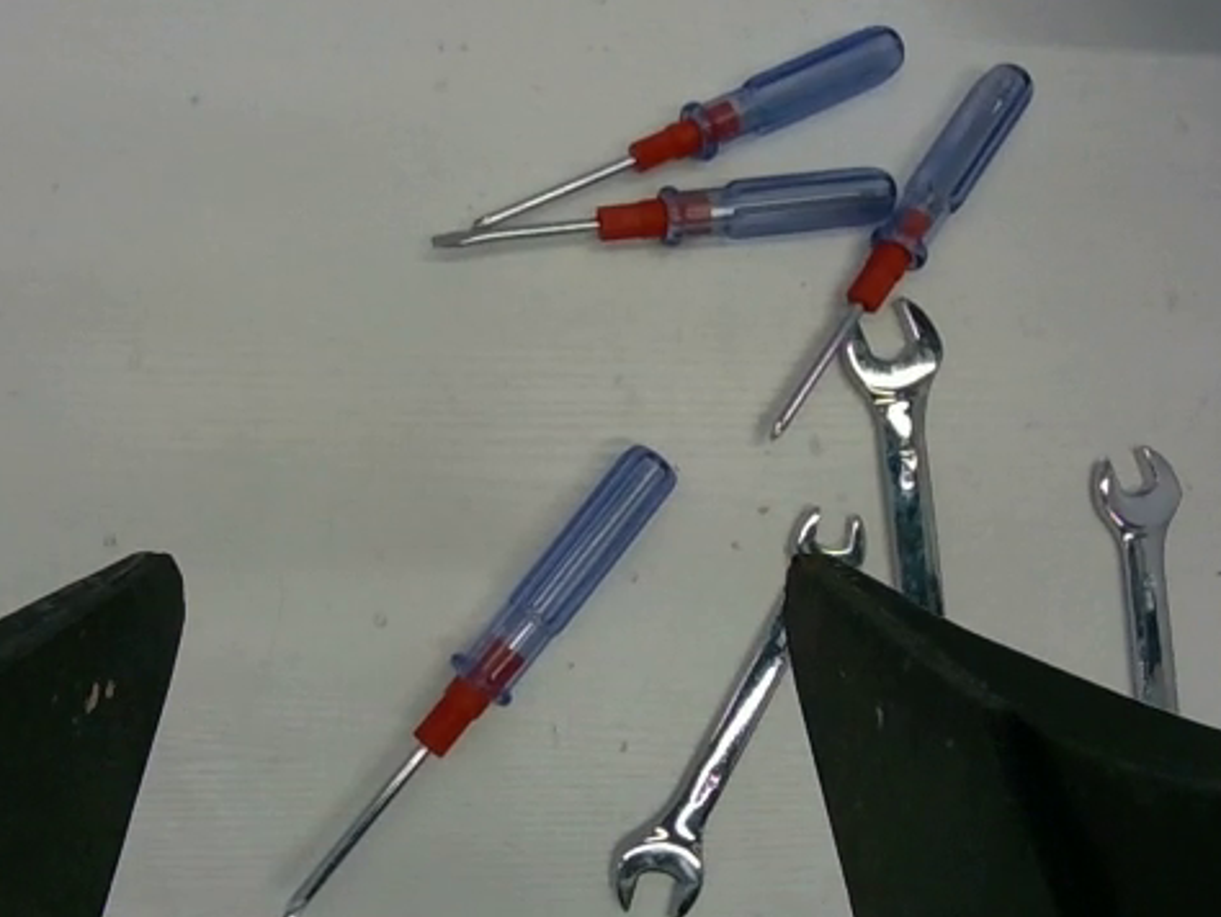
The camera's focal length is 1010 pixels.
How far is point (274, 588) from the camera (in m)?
0.332
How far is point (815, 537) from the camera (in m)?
0.342
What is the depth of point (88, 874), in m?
0.119
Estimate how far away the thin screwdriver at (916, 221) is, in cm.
35.6
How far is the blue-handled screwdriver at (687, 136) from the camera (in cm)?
34.9
